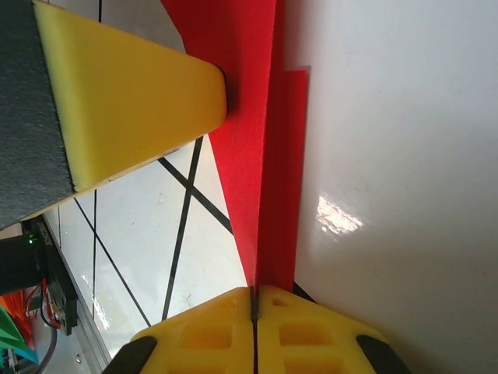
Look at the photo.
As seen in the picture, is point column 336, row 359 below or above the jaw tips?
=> below
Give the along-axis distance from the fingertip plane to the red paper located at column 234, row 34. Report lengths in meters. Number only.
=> 0.025
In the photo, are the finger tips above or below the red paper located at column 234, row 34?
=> below
